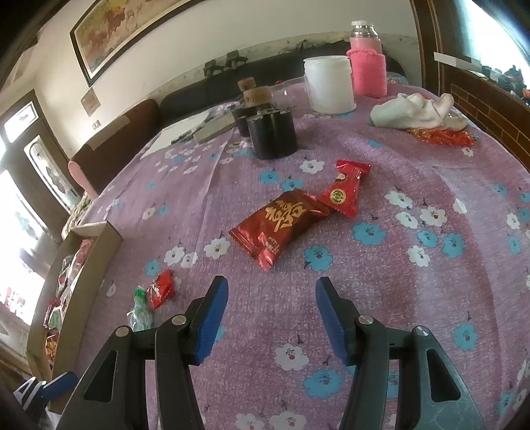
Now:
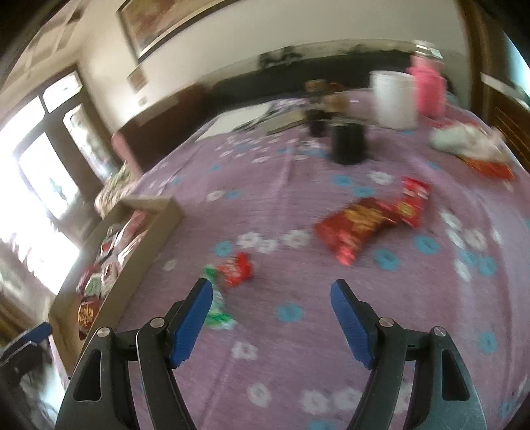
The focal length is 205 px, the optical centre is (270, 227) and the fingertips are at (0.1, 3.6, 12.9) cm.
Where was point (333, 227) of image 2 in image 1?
[251, 229]
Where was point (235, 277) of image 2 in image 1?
[156, 296]
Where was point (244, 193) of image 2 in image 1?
[173, 206]
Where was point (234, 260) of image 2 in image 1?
[156, 279]
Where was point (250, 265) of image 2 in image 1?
[172, 283]
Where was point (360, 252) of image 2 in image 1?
[282, 254]
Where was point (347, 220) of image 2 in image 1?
[267, 220]
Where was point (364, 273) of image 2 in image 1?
[291, 278]
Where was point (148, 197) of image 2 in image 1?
[92, 224]
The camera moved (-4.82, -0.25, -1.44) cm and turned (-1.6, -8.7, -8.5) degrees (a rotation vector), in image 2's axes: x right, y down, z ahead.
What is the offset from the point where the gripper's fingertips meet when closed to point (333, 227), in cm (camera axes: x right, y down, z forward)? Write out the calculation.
In image 1: (251, 229)
Lens distortion: small
Corrected for the turn = (251, 229) rotated by (1.6, 8.7, 8.5) degrees = (282, 223)
Parallax in x = 282 - 333 = -51 px
Pixels from centre = 282 - 270 = 12 px
Depth = (focal length × move right - pixels from centre × move ahead) / parallax = (205 × (-4.82) - 12 × (-1.44)) / (-51) = (-988.1 - (-17.28)) / (-51) = -970.82 / (-51) = 19.0 cm
Right of the camera ≈ 6.1 cm
Down from the camera ≈ 0.0 cm
From the fingertips = (right, down, depth) - fingertips = (6.1, 0.0, 19.0) - (0.1, 3.6, 12.9) = (6.0, -3.6, 6.1) cm
Between the fingers? no
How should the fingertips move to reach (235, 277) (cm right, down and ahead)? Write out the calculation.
In image 1: (156, 296)
Lens distortion: too large to triangulate
Depth ≈ 17.6 cm
Right of the camera = (x - centre x) × depth / focal length = (235 - 270) × 17.6 / 205 = -3.0 cm
Down from the camera = (y - centre y) × depth / focal length = (277 - 227) × 17.6 / 205 = 4.3 cm
From the fingertips = (right, down, depth) - fingertips = (-3.0, 4.3, 17.6) - (0.1, 3.6, 12.9) = (-3.1, 0.7, 4.7) cm
Between the fingers? no
